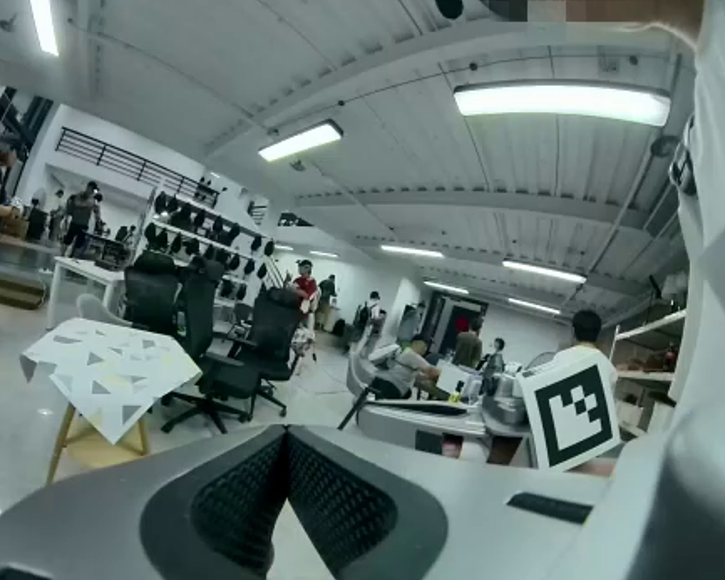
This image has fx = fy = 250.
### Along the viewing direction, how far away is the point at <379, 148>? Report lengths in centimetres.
265.8 centimetres.

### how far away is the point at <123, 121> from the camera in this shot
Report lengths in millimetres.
2127 millimetres.

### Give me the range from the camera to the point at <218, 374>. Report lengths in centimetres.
130.1 centimetres.

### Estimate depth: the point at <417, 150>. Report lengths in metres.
2.530 metres.

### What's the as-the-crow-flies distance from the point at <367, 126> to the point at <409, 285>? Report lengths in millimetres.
3669 millimetres.

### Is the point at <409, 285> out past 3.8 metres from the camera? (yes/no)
Yes.

